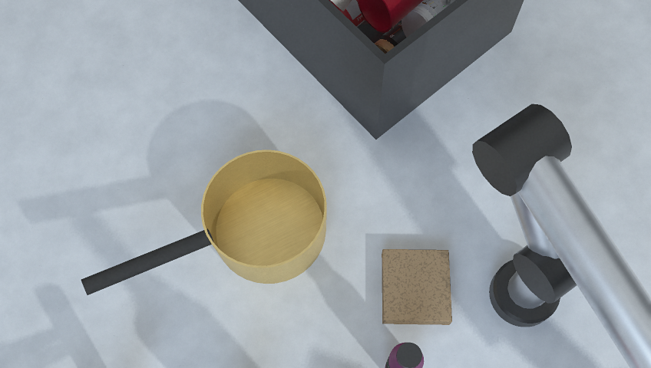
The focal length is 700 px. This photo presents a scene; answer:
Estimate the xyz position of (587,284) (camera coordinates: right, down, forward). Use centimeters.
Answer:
(26.1, 10.0, 69.9)

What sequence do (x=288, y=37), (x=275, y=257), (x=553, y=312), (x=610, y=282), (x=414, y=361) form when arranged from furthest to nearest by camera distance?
1. (x=288, y=37)
2. (x=275, y=257)
3. (x=553, y=312)
4. (x=414, y=361)
5. (x=610, y=282)

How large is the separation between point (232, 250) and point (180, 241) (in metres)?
0.112

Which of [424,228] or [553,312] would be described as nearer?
[553,312]

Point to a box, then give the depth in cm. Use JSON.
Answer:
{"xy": [416, 287], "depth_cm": 97.1}

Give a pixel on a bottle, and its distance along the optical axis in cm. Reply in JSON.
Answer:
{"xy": [405, 356], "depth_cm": 83.6}

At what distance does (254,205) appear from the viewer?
1046mm

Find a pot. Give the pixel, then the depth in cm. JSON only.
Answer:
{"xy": [248, 222], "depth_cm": 103.5}

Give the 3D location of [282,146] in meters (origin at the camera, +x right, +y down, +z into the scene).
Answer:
(-0.066, -0.058, 1.085)

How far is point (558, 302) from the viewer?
3.131 ft

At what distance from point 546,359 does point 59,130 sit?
2.632 feet

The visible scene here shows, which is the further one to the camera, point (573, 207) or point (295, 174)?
point (295, 174)

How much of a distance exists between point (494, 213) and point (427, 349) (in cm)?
22.7

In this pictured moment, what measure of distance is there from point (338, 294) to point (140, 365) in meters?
0.290

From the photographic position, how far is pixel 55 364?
967 millimetres

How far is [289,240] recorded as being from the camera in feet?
3.359

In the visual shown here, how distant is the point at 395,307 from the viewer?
3.155 feet

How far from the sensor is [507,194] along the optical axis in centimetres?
74.9

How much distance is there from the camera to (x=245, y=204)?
104.6 cm

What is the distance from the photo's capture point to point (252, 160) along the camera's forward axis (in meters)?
0.997
